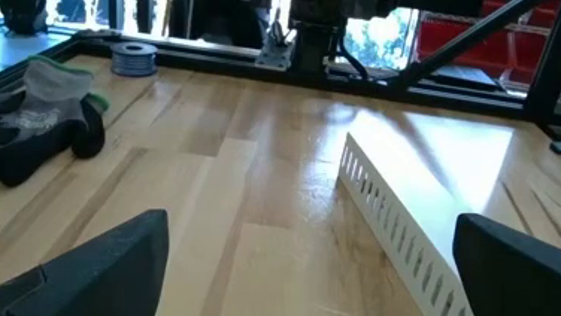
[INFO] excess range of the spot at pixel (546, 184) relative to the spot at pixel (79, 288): 48.6cm
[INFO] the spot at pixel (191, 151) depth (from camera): 51.7cm
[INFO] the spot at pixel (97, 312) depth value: 7.0cm
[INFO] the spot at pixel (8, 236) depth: 36.2cm
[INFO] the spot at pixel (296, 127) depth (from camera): 60.8cm
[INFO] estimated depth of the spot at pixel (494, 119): 72.3cm
